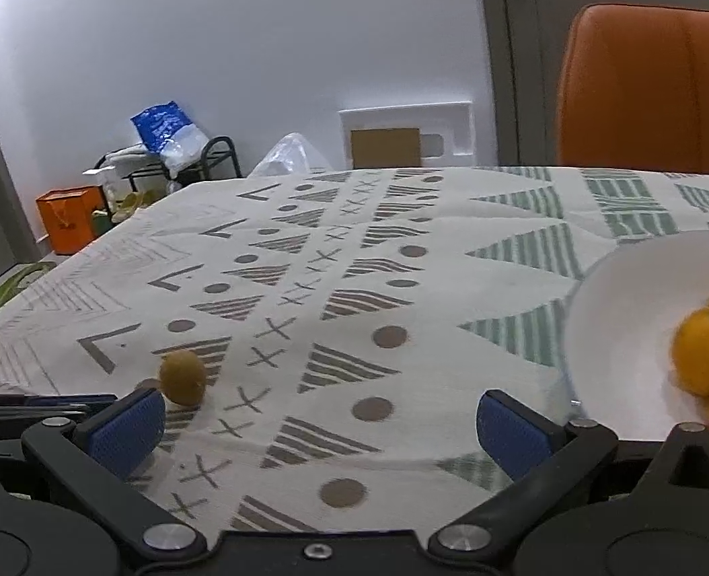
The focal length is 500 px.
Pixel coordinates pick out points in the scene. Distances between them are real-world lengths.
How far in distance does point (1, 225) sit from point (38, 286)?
2.55 m

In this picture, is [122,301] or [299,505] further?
[122,301]

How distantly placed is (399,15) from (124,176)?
1.28 meters

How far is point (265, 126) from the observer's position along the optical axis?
182.6 centimetres

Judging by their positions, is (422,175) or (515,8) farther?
(515,8)

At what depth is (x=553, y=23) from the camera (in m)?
1.32

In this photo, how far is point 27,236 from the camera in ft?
7.67

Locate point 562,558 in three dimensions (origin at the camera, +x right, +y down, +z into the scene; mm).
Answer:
(26, 33, 52)

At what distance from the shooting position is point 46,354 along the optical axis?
0.956 ft

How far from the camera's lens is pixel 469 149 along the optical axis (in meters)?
1.62

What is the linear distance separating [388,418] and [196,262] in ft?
0.74

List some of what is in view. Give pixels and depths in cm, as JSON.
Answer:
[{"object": "yellow-brown fruit", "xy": [181, 377], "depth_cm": 23.5}, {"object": "white plate", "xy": [633, 291], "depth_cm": 22.2}]

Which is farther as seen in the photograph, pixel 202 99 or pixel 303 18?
pixel 202 99

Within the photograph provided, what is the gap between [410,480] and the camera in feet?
0.61

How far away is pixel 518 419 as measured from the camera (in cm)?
11.1

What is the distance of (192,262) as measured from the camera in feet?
1.25

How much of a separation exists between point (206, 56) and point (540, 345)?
1.88m

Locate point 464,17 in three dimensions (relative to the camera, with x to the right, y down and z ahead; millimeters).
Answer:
(364, -856, 1411)
